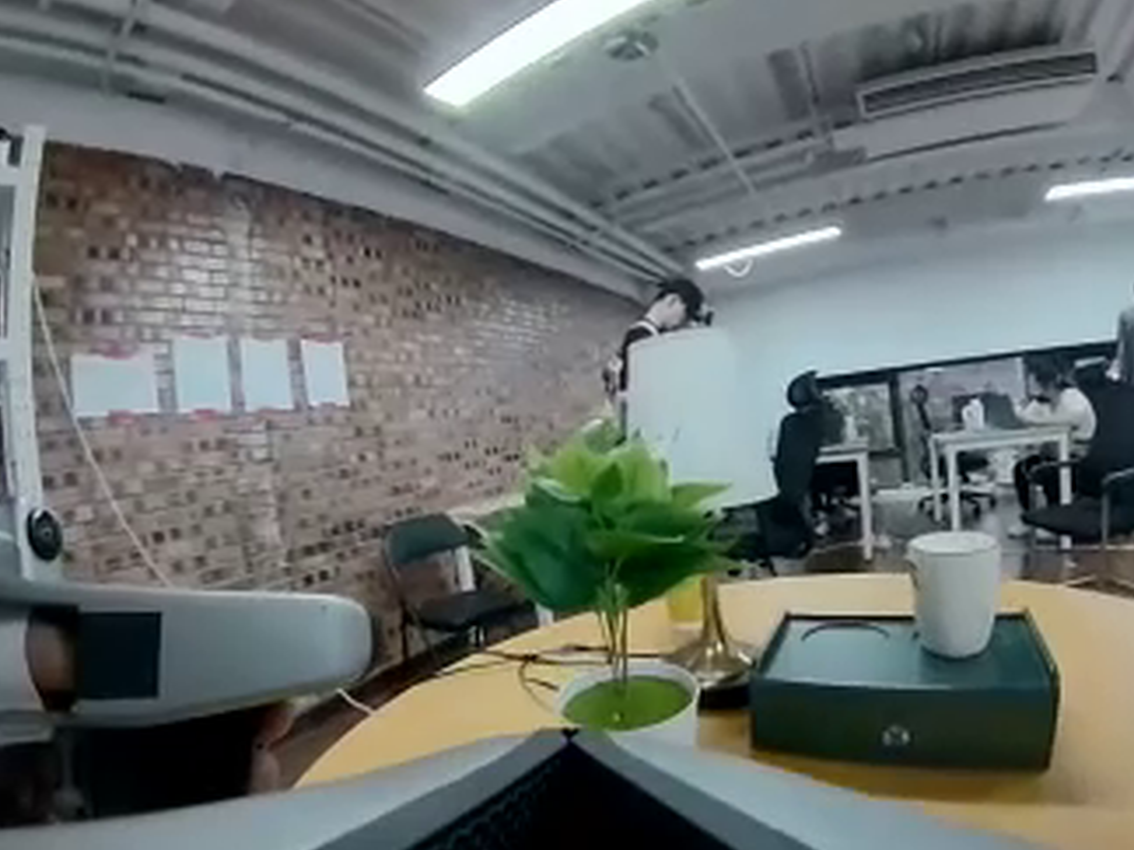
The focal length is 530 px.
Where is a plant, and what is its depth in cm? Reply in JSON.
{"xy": [610, 526], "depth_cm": 34.0}
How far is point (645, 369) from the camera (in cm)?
52.9
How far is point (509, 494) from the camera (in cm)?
340.7
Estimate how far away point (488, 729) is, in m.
0.547
